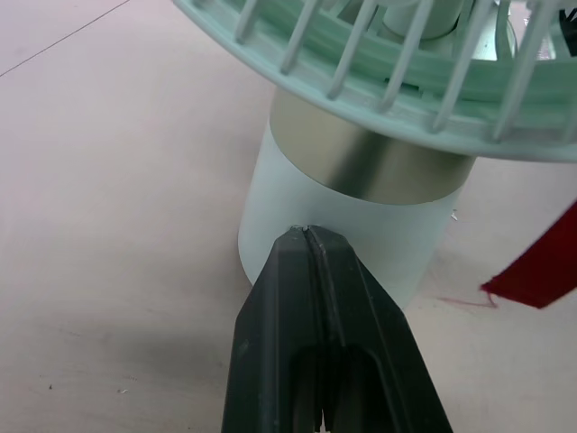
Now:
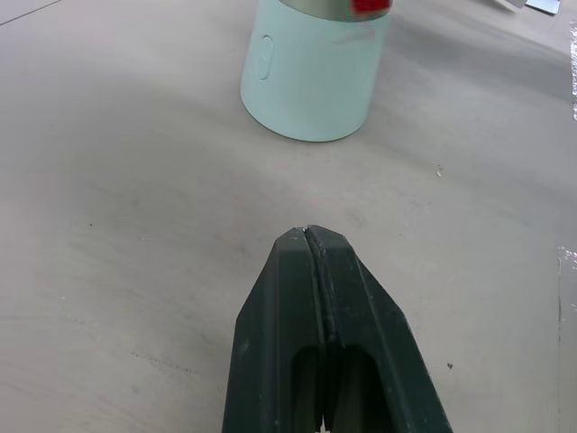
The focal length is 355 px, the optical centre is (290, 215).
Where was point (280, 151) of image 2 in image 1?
hidden
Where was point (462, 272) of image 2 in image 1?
[540, 352]
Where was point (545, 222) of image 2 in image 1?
out of view
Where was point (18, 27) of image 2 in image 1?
out of view
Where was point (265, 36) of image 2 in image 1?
moved
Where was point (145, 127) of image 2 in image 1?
[112, 234]
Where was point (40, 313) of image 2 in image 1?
out of view
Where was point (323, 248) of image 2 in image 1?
on the gripper
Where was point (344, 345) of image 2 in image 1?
on the gripper
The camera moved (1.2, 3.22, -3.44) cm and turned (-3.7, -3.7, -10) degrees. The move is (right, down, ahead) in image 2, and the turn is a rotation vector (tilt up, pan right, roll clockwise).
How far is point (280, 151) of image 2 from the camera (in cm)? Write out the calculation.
In image 1: hidden, so can't triangulate
Estimated depth ≈ 19.0 cm
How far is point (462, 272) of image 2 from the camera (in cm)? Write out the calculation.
In image 1: (540, 352)
Lens distortion: small
Corrected for the turn = (540, 352) rotated by (3.7, 3.7, 10) degrees = (542, 376)
Disparity in y = 376 - 272 = 104 px
Pixels from centre = 376 - 215 = 161 px
Depth = (focal length × move down - pixels from centre × move ahead) / disparity = (355 × 3.22 - 161 × (-3.44)) / 104 = (1143.1 - (-553.84)) / 104 = 1696.94 / 104 = 16.3 cm
